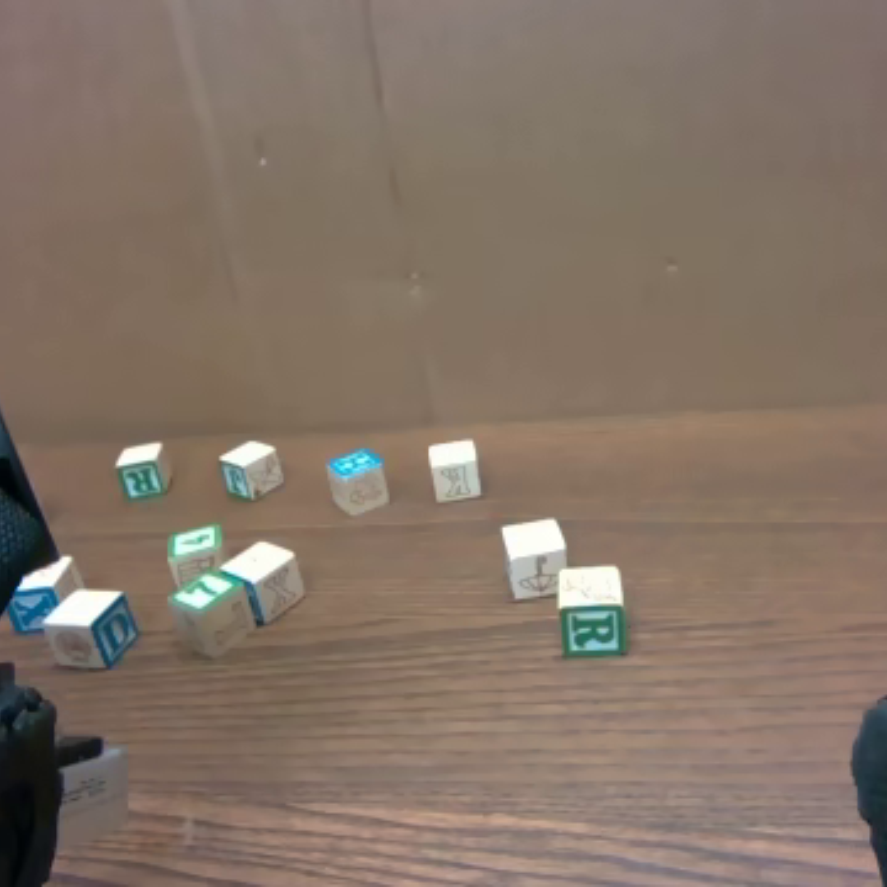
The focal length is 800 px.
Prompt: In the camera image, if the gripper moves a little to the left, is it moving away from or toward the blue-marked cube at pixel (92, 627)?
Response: toward

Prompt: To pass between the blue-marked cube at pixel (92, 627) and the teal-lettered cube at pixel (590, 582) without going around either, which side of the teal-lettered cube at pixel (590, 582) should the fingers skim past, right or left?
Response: left

